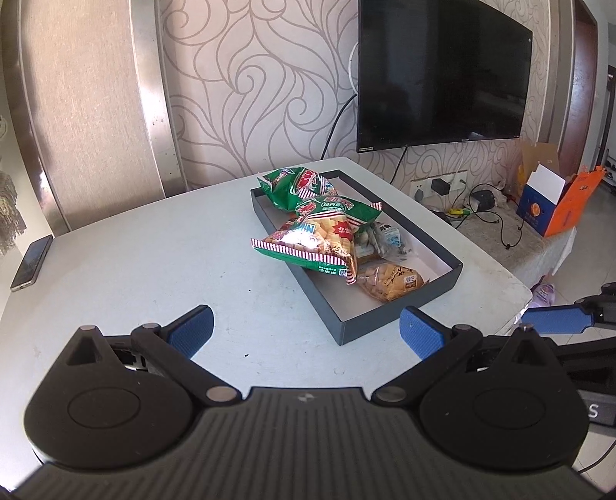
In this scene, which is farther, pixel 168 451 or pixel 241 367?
pixel 241 367

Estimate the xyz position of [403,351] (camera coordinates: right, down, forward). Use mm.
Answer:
(98, 113, 267)

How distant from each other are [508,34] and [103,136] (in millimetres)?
1342

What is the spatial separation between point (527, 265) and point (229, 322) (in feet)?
3.787

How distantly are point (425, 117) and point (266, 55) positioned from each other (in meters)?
0.491

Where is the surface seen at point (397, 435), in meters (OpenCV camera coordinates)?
(0.018, 0.039, 0.046)

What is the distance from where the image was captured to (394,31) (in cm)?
56.0

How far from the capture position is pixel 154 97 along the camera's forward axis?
18.87 inches

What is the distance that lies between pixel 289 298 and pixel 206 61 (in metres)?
0.554

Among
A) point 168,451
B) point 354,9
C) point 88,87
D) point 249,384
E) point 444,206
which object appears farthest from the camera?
point 444,206

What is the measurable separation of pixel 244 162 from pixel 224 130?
10.3cm

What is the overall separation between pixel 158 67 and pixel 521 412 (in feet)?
2.167

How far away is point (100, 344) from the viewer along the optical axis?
0.072 meters

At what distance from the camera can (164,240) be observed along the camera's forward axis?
43.6 cm

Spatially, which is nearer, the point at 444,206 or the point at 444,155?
the point at 444,155

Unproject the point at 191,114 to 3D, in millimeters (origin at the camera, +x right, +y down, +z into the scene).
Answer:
(-272, -298, 589)

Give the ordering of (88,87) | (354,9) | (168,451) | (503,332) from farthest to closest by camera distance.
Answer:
(354,9), (88,87), (503,332), (168,451)

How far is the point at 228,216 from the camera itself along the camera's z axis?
0.488 metres

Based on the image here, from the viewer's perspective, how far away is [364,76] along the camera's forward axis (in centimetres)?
61.3

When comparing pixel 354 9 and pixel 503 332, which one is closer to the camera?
pixel 503 332

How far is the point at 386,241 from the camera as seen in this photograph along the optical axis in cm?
35.2

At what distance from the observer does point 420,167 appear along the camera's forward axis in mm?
975

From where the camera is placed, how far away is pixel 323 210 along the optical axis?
29.6cm
